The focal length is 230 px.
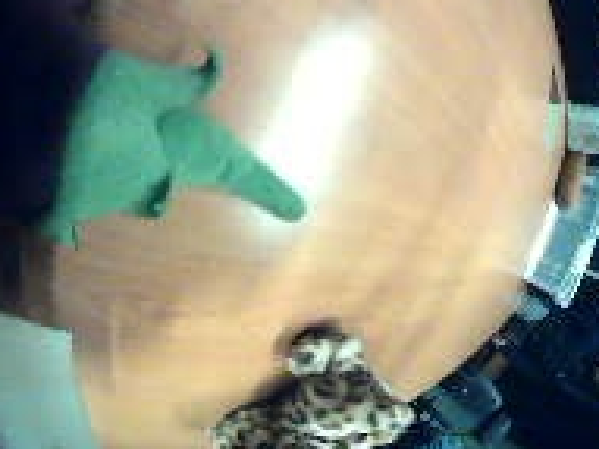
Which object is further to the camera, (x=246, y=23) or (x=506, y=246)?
(x=506, y=246)

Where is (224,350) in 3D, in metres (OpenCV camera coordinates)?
(-0.042, 0.072, 0.125)

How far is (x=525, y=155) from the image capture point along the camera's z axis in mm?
217

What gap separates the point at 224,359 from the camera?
12.9cm

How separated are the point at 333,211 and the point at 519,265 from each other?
627mm

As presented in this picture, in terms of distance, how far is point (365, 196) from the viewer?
11.7 centimetres

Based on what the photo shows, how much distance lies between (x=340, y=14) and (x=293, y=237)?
10.2cm

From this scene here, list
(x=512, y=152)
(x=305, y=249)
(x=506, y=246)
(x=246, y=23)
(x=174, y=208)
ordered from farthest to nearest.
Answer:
(x=506, y=246), (x=512, y=152), (x=305, y=249), (x=174, y=208), (x=246, y=23)

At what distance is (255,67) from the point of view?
0.232 feet

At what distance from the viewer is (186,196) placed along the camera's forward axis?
0.083 m

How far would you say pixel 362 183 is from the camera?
0.113 m

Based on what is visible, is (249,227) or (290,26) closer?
(290,26)

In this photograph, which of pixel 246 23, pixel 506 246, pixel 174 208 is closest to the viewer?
pixel 246 23

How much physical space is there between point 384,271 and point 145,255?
0.448 ft

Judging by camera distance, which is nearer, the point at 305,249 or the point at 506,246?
the point at 305,249

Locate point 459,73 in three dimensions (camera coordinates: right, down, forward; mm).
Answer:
(107, -94, 110)

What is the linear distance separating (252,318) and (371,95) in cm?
12.7

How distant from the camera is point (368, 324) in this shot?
17.4 cm

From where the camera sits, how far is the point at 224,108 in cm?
7.4

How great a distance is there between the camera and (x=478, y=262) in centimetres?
24.3

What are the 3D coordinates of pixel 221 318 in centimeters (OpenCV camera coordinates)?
(-3.9, 4.8, 11.4)

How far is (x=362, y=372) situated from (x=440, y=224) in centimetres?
12.2

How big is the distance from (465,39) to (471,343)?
25.88 inches
